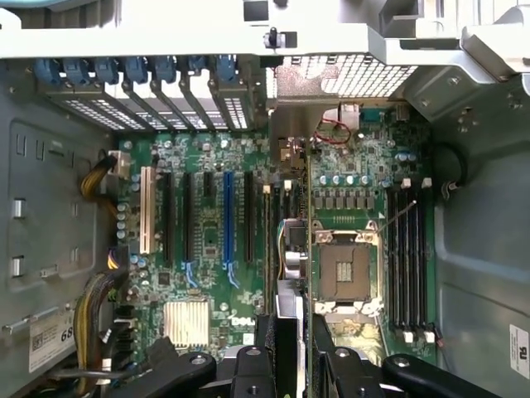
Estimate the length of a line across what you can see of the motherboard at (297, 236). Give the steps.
True size: about 31.9 cm
Edge pixels: (118, 238), (432, 235)
Size in the image = sqrt((432 - 118)^2 + (238 - 235)^2) = 314 px
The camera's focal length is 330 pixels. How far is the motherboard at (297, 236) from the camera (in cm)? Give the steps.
Depth = focal length * true size / size in the image = 330 * 31.9 / 314 = 33.5 cm
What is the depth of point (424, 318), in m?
0.320
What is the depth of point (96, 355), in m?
0.256
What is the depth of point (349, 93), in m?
0.287
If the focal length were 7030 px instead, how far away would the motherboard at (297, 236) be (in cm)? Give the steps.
Depth = focal length * true size / size in the image = 7030 * 31.9 / 314 = 714.2 cm
